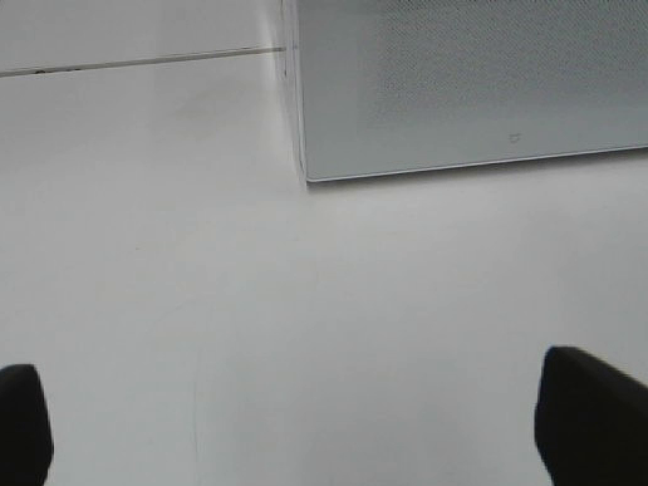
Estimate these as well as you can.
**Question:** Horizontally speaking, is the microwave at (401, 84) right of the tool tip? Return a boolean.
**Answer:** true

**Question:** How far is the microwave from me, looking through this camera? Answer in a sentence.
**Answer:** Looking through the camera, the microwave is about 46.3 centimetres away.

